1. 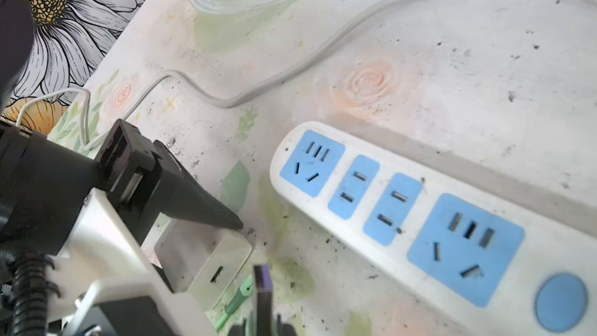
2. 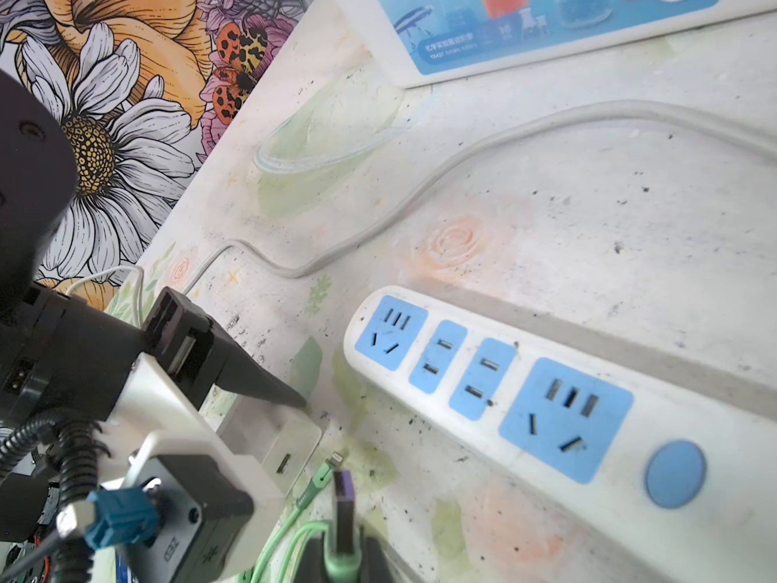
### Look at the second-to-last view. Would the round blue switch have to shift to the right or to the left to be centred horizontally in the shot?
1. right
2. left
2

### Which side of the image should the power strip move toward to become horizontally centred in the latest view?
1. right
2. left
2

